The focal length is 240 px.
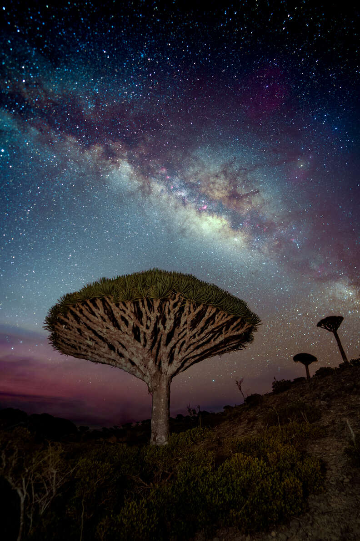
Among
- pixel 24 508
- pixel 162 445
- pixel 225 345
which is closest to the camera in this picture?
pixel 24 508

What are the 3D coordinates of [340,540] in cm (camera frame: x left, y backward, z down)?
(-271, -413, 456)

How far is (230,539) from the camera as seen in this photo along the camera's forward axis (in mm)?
4695

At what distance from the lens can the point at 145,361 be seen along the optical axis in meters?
10.1

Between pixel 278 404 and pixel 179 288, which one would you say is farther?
pixel 278 404

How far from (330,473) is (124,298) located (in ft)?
25.8

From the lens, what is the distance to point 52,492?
5.32 metres

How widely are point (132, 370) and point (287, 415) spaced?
680 centimetres

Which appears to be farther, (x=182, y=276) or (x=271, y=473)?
(x=182, y=276)

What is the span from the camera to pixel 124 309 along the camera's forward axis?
9719 millimetres

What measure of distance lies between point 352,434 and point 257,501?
3.51 metres

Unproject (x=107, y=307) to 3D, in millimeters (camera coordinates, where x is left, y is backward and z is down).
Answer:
(3035, -10227, 1532)

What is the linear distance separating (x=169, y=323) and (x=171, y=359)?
6.39 ft

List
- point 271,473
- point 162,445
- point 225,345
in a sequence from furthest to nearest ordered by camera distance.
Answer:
point 225,345 > point 162,445 > point 271,473

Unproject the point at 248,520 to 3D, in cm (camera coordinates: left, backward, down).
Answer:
(-135, -484, 494)

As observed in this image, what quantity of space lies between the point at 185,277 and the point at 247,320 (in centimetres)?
330

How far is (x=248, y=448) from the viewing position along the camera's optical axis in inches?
303

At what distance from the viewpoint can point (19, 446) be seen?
5129 millimetres

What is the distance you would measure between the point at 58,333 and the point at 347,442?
1089cm

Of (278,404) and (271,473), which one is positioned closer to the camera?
(271,473)

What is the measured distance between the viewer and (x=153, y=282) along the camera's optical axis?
9.78 m

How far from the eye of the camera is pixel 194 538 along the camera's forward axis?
491cm

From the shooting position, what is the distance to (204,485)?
18.8 ft
